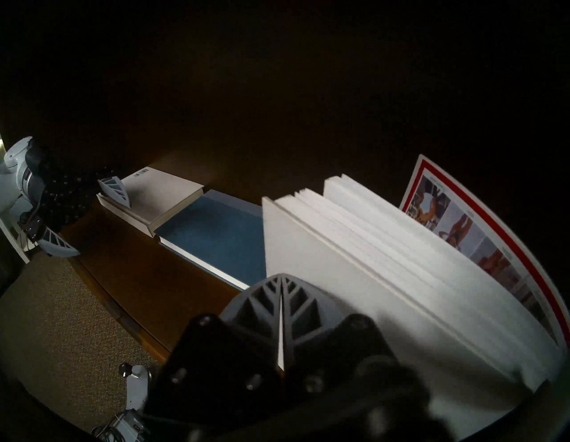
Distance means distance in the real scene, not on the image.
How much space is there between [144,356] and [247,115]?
114.7 centimetres

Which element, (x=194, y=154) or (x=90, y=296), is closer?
(x=194, y=154)

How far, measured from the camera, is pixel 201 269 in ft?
1.171

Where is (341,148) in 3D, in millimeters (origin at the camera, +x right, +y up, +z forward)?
(81, 95, 285)

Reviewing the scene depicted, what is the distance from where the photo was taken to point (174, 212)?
0.441 metres

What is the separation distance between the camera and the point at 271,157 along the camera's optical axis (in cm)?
35.2

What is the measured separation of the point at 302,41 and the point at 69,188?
35.2 centimetres

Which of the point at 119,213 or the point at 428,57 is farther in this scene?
the point at 119,213

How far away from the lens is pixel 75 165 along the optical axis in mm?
487

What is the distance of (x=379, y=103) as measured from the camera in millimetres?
230

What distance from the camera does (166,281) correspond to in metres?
0.339

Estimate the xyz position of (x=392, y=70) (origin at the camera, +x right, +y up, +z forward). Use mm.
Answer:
(118, 156, 203)

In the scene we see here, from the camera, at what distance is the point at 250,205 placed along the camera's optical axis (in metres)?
0.435

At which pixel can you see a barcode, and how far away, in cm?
[141, 172], 55.2 cm

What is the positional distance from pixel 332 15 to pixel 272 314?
0.283m

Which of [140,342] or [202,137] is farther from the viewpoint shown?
[202,137]

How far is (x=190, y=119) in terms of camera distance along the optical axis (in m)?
0.392

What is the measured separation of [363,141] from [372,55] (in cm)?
9.8
